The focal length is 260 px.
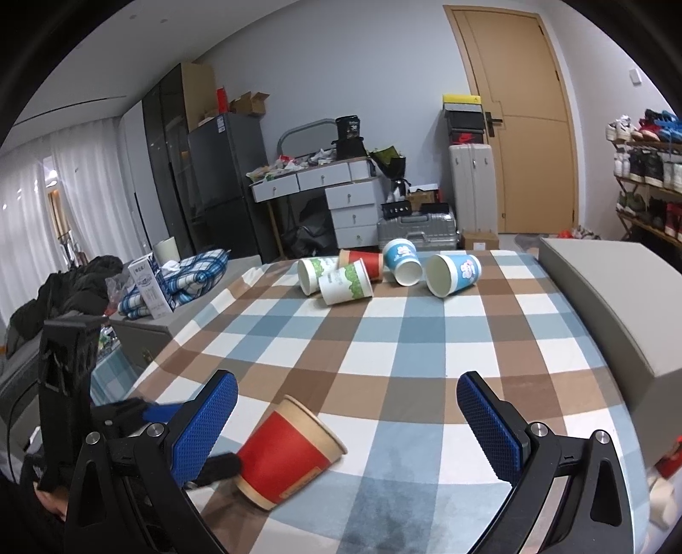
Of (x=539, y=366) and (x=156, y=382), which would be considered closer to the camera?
(x=539, y=366)

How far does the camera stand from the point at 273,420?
0.18 meters

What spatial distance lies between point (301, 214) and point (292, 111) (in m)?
0.98

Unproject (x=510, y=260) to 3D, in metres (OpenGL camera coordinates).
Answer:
(0.353, 0.077, -0.494)

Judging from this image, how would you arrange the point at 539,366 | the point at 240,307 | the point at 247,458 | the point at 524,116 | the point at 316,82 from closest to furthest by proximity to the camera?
the point at 247,458 < the point at 539,366 < the point at 240,307 < the point at 524,116 < the point at 316,82

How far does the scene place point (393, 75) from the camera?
1499 mm

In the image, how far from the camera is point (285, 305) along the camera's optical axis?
49.5 cm

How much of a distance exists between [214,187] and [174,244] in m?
1.54

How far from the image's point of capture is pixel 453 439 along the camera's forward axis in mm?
196

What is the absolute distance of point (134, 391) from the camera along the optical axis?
0.30 meters

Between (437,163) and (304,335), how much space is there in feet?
6.43

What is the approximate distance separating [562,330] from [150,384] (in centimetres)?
62.6

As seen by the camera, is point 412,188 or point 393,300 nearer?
point 393,300

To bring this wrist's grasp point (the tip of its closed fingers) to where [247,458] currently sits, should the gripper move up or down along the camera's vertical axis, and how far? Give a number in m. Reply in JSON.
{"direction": "down", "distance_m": 0.082}

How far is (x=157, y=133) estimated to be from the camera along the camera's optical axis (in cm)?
181.3

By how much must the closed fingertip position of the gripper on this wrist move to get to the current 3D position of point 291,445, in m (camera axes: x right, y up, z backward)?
(-0.041, -0.070, -0.033)

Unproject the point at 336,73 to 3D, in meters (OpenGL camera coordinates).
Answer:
(-0.099, 1.838, -1.593)

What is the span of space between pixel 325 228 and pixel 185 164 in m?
1.55

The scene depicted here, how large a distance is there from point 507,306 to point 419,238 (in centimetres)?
117.1

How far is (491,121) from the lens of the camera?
147.5cm

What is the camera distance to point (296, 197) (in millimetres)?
2217

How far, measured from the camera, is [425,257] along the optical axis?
52.8cm

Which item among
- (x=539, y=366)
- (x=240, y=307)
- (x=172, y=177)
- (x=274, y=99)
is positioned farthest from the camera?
(x=172, y=177)

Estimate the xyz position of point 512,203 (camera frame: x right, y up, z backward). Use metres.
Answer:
(1.326, 0.753, -1.736)

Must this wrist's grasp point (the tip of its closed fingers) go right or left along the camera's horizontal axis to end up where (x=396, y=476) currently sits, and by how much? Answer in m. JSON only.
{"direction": "right", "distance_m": 0.038}

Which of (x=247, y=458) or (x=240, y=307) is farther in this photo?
(x=240, y=307)

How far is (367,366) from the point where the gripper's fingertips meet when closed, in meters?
0.19
